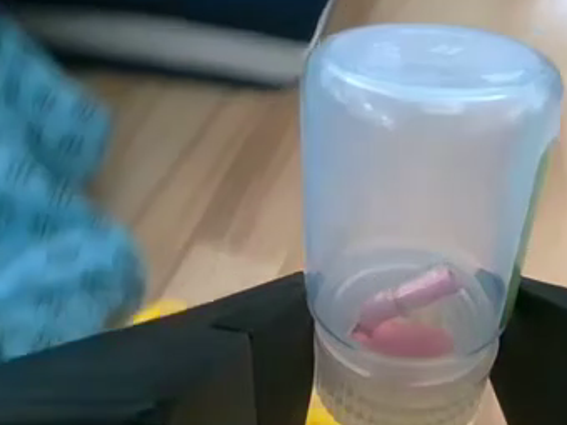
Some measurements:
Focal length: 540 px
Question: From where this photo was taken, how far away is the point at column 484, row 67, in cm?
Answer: 6.6 cm

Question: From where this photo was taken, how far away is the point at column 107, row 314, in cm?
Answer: 17.5 cm

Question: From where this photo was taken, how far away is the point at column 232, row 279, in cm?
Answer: 24.3 cm

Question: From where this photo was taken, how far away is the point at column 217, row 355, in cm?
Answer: 5.3 cm

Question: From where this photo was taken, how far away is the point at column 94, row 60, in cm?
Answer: 32.4 cm

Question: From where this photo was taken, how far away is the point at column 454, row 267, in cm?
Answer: 7.1 cm

